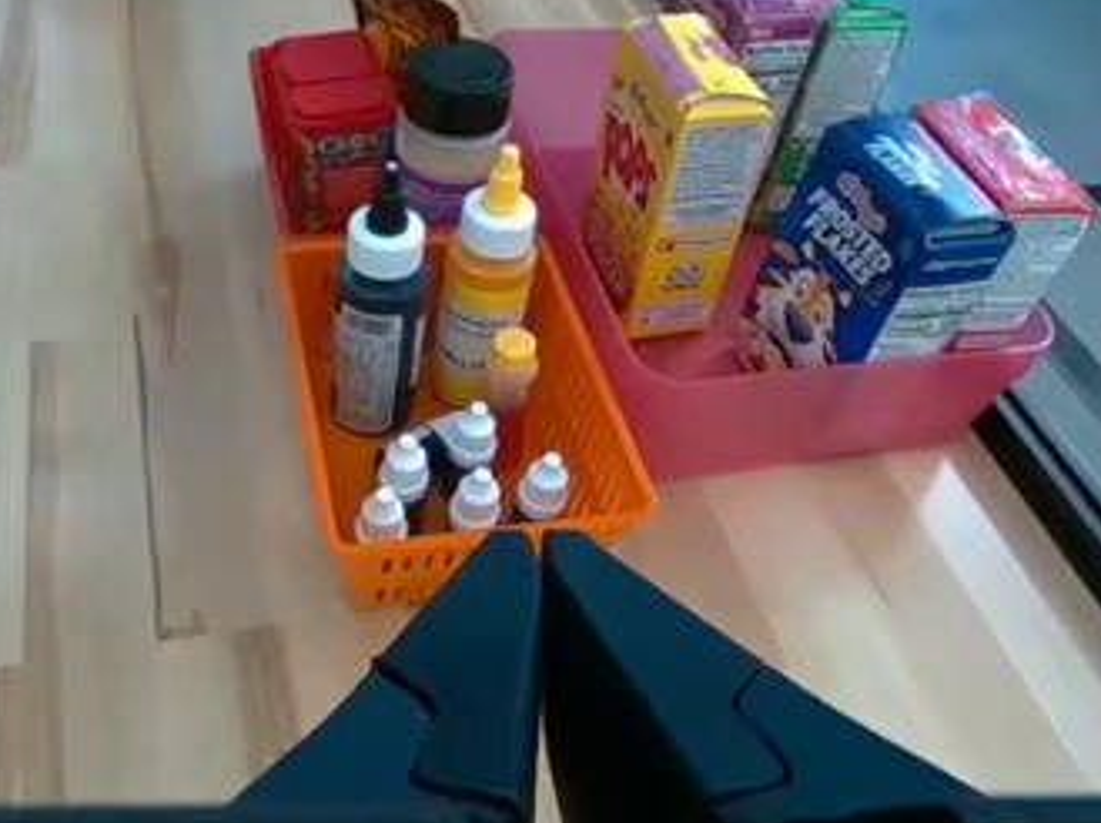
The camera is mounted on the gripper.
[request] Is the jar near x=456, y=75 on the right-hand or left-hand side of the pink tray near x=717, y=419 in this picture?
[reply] left
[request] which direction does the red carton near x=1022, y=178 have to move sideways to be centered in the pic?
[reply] left
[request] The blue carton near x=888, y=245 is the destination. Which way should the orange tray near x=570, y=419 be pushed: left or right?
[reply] right
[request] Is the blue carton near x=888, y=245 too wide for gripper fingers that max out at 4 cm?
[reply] yep
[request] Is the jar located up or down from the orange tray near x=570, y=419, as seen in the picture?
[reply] up
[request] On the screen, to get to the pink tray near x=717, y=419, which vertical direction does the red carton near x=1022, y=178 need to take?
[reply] down
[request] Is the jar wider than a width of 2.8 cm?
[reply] yep
